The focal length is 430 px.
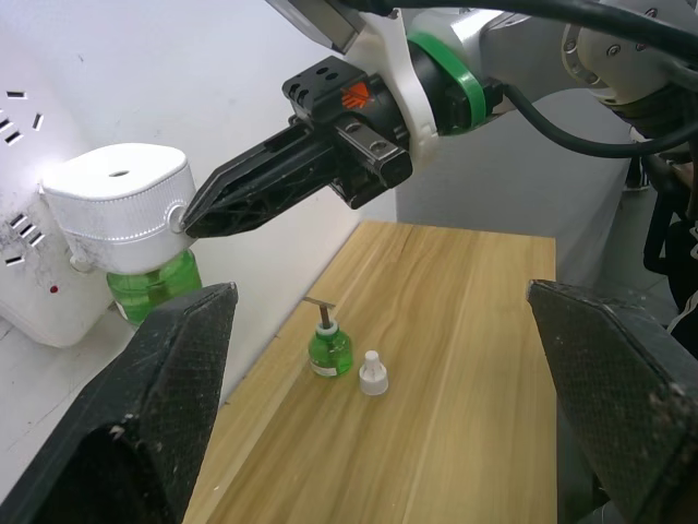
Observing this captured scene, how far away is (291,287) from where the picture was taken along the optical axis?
1.697ft

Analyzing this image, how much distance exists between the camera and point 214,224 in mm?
180

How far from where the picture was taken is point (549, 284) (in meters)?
0.099

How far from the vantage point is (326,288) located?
0.557 metres

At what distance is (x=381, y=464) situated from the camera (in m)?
0.337

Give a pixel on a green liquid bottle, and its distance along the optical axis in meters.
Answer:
[153,285], 0.193 meters

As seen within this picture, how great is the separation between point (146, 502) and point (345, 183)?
15.4 cm

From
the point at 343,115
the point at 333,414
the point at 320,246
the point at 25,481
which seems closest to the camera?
the point at 25,481

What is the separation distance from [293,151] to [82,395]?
137 mm

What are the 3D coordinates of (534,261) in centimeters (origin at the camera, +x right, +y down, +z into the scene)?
(24.2, 0.5, 55.9)

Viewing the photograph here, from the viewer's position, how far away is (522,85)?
202mm

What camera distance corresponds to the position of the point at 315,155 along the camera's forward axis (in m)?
0.181

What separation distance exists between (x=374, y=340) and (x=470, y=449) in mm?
156

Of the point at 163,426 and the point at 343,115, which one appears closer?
the point at 163,426

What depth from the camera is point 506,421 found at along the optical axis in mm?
355

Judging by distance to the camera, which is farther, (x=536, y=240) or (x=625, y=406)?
(x=536, y=240)

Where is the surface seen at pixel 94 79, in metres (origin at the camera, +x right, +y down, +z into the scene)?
(-0.149, -0.105, 0.254)

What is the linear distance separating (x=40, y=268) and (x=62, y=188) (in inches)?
2.07

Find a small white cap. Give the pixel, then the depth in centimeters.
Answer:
[372, 374], 39.6 centimeters
